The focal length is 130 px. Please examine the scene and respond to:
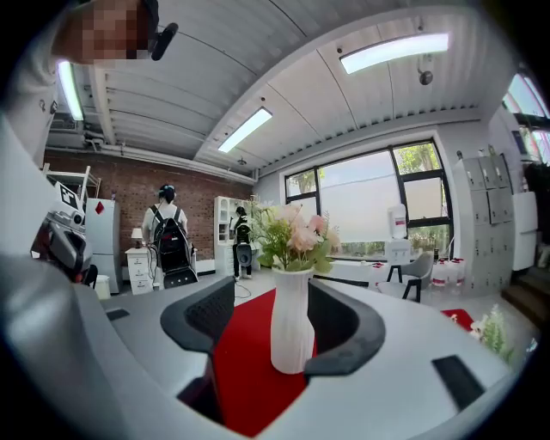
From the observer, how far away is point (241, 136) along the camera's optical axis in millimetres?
1908

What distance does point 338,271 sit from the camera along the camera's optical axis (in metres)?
2.278

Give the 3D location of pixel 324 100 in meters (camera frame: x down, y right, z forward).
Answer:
(-1.715, 0.792, 1.503)

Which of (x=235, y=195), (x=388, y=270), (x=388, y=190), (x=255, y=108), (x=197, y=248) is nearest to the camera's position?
(x=388, y=270)

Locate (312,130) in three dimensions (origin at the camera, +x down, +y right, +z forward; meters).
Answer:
(-1.649, 0.790, 2.207)

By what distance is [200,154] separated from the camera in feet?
8.430

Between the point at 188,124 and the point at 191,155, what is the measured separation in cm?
112.4

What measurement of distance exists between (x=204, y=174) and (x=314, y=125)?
287.8cm

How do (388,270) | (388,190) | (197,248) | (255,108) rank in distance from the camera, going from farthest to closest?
1. (197,248)
2. (388,190)
3. (255,108)
4. (388,270)

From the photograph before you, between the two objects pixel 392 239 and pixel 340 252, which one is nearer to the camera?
pixel 392 239

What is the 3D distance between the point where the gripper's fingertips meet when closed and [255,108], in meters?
2.376

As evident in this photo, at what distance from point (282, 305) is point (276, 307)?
2.5 cm

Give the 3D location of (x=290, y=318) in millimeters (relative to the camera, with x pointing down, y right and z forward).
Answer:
(168, 30, 178)

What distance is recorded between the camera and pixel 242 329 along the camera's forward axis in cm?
32.1

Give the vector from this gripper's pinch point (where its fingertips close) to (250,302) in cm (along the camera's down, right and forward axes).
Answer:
(31.6, -8.2, 38.3)

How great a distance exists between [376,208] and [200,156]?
422.5cm

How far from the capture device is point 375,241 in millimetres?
2166

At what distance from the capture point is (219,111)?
168.8 centimetres

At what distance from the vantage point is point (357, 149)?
2.246m

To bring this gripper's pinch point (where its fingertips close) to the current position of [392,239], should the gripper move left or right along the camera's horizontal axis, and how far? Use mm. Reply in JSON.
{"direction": "right", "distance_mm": 1809}

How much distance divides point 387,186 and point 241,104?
113.86 inches

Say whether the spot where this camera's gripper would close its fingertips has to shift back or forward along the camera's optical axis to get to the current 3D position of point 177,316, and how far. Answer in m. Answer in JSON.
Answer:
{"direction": "back", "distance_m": 0.054}

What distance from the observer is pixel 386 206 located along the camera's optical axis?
80.59 inches

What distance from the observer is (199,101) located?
56.28 inches

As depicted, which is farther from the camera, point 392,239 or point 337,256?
point 337,256

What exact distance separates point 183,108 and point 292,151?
96.21 inches

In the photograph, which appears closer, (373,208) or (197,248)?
(373,208)
